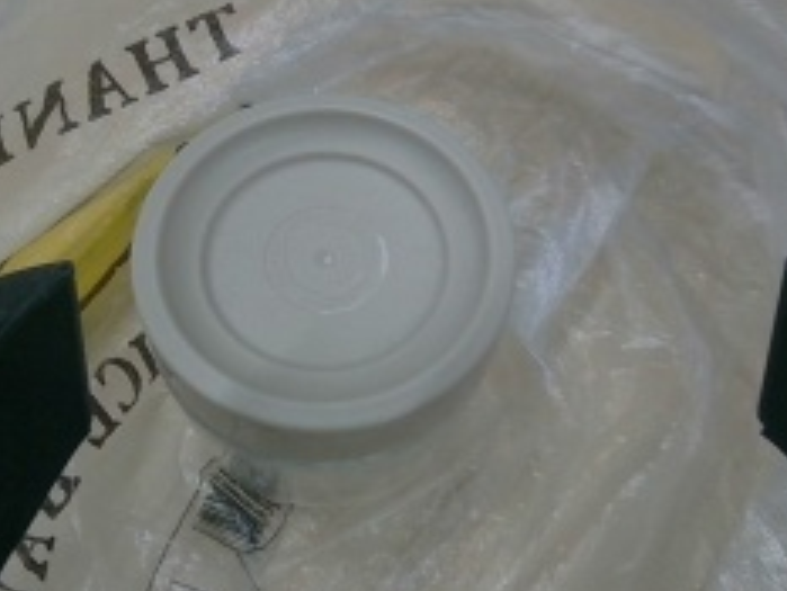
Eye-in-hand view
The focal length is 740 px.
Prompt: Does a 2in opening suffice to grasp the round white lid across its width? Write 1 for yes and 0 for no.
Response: 0

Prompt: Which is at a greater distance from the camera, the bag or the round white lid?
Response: the bag

